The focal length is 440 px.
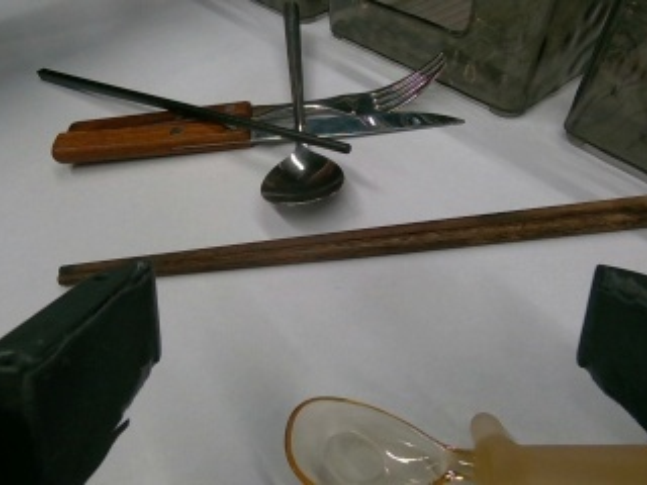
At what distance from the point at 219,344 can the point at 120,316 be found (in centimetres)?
8.4

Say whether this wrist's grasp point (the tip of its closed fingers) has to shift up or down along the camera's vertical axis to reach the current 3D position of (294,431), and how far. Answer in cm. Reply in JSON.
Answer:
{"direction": "down", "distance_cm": 4.9}

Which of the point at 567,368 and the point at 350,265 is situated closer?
the point at 567,368

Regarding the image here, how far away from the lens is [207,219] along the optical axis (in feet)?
0.628

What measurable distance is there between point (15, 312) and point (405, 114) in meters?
0.195

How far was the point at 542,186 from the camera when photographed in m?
0.187

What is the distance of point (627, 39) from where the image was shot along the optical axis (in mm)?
166

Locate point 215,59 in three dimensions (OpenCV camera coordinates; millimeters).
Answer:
(-72, -121, 291)

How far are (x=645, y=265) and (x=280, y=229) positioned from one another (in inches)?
5.40

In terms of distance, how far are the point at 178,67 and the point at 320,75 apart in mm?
98

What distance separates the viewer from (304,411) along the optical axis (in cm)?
13.2

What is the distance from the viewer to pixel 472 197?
0.612 ft

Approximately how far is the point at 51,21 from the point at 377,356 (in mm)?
400

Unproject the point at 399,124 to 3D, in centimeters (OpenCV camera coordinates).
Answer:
(3.8, -6.0, 22.2)

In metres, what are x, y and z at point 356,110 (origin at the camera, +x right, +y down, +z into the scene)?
(0.017, -0.070, 0.231)

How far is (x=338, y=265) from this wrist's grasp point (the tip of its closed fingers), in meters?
0.056

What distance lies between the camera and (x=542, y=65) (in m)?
0.206

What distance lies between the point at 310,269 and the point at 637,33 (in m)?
0.150

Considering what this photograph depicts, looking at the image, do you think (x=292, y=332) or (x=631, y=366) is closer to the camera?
(x=631, y=366)

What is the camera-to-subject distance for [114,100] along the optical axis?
0.268 m

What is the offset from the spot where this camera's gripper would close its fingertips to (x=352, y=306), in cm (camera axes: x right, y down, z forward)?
(0.2, 1.6, 4.4)

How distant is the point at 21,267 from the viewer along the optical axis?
0.597 ft

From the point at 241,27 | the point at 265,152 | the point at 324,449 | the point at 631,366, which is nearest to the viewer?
the point at 631,366

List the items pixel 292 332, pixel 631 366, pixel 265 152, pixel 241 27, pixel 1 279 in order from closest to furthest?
pixel 631 366, pixel 292 332, pixel 1 279, pixel 265 152, pixel 241 27

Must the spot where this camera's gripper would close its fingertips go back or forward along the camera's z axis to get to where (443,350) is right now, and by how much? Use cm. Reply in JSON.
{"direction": "forward", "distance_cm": 3.0}

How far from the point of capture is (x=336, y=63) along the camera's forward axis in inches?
10.68

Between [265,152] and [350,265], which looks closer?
[350,265]
